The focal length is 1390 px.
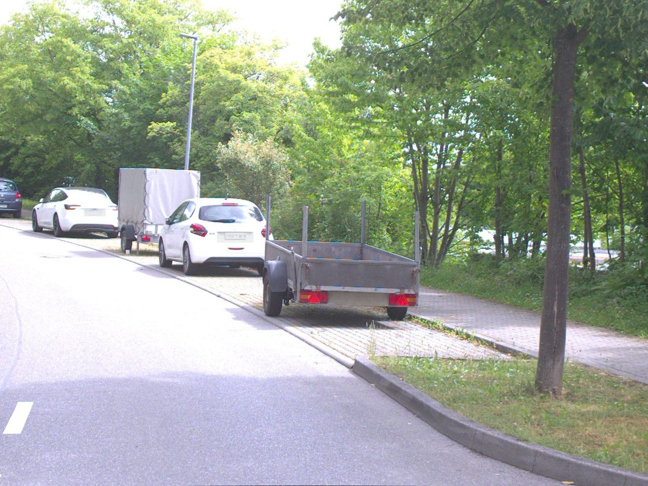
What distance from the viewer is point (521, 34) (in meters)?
11.1

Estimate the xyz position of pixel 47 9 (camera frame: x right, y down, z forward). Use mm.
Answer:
(-10957, -9183, 54664)

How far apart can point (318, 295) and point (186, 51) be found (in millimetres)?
31331

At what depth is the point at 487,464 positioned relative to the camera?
8.52m

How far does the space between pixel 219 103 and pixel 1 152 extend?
27.3 m

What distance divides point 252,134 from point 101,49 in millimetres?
13708

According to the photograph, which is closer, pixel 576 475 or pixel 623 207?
pixel 576 475

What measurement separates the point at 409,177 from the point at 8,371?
71.8 ft

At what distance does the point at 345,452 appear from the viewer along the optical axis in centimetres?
882

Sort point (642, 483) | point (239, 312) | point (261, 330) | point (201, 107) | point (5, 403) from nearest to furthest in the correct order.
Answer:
point (642, 483) < point (5, 403) < point (261, 330) < point (239, 312) < point (201, 107)

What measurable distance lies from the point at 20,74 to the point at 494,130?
3096cm

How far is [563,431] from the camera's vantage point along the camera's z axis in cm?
929

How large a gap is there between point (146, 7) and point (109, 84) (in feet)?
12.5

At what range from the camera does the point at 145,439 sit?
931 cm

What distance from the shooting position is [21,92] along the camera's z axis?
55.2 meters

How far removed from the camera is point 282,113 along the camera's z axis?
43.2 metres

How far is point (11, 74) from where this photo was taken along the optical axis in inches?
2110

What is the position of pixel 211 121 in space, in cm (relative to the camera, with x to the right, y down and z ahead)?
(-364, -391, 4482)

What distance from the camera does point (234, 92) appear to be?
4299 centimetres

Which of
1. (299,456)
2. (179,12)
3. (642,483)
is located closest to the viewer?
(642,483)

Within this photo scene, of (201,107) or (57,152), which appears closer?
(201,107)

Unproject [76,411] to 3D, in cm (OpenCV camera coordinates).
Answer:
(-185, 125, 1032)

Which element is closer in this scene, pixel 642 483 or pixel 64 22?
pixel 642 483
